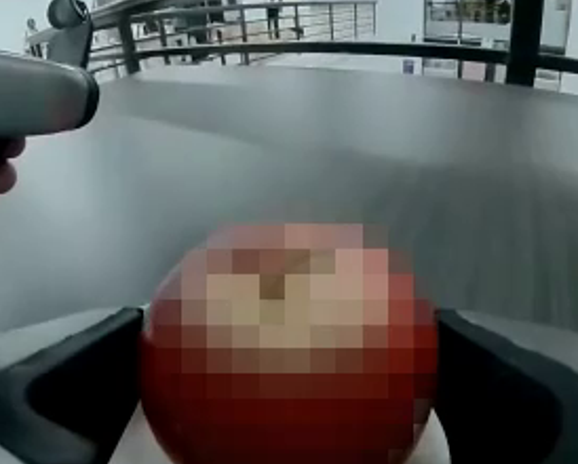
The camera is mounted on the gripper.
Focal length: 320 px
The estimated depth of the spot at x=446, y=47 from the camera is 55.6 cm.
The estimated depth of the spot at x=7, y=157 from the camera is 11.4 cm.
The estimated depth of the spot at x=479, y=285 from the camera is 16.2 cm.
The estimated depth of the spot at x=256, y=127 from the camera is 36.8 cm.
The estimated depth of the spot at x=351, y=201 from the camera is 23.4 cm.
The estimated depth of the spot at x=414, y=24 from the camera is 534.8 cm.
